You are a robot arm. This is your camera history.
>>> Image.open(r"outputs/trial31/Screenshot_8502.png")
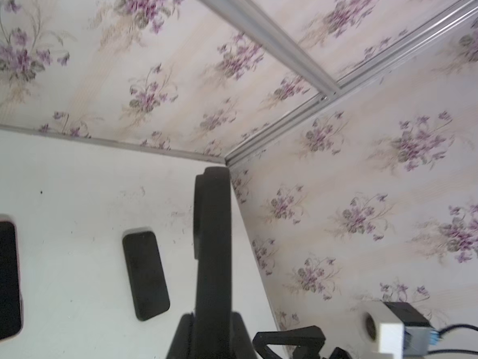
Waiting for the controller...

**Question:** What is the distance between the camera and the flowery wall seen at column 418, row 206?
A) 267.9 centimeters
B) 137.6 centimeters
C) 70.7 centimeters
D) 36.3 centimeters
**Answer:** C)

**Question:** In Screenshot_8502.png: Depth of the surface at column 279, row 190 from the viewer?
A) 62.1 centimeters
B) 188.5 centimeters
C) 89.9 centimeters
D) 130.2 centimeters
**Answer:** C)

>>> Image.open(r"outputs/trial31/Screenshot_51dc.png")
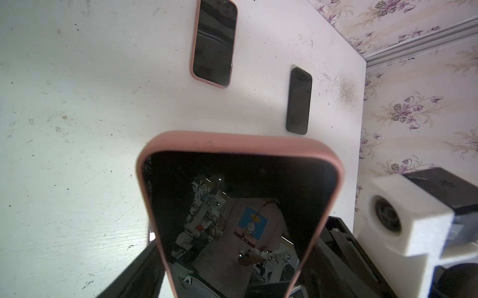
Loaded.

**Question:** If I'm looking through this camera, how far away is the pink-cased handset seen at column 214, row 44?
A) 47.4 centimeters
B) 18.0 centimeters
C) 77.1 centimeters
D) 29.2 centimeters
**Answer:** D)

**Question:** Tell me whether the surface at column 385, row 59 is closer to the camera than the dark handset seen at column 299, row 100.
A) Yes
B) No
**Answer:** B)

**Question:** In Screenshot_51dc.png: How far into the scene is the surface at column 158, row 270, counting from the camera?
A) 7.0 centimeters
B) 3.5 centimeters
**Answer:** A)

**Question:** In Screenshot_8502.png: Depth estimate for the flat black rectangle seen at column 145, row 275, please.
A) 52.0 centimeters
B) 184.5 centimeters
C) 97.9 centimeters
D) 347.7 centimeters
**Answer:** A)

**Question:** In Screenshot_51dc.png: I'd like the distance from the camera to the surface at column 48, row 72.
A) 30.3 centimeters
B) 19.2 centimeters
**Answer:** B)

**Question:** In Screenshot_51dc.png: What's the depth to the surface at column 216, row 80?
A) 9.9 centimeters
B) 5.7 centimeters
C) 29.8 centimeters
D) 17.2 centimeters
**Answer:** C)

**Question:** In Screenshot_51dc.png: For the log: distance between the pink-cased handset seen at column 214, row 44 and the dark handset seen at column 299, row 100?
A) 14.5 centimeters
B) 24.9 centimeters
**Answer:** B)

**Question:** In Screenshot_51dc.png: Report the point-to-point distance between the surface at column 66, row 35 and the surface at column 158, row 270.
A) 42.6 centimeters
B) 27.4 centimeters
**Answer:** B)

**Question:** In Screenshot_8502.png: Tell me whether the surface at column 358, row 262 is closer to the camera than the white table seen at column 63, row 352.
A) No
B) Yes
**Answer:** A)

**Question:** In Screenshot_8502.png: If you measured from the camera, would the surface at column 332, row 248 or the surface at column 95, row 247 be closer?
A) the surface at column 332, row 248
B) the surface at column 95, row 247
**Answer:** B)

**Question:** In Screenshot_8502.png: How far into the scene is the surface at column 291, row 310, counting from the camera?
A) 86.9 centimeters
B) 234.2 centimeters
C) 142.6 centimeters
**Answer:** A)

